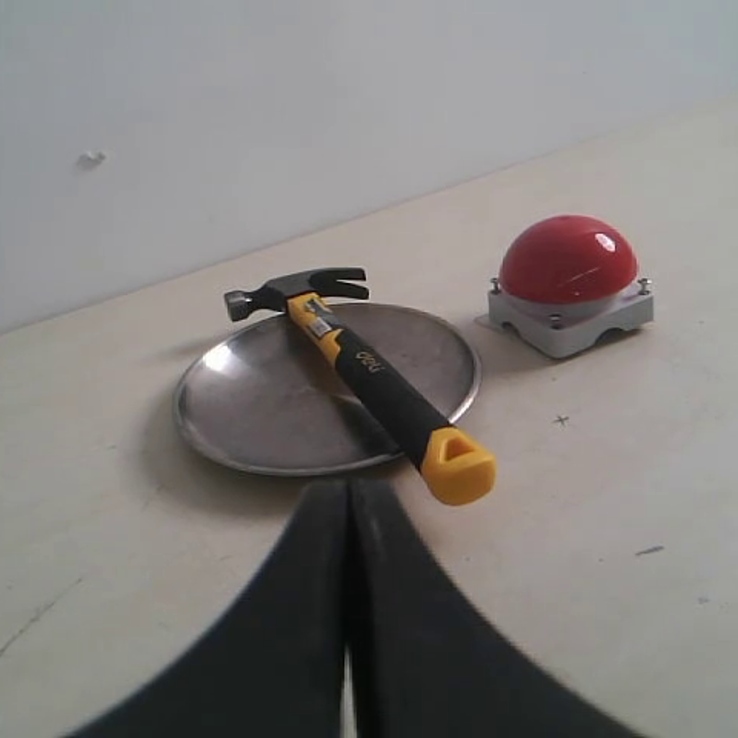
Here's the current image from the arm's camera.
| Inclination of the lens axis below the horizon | 32° |
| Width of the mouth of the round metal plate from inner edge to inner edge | 0.185 meters |
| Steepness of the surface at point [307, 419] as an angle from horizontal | 2° |
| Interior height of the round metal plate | 0.014 meters |
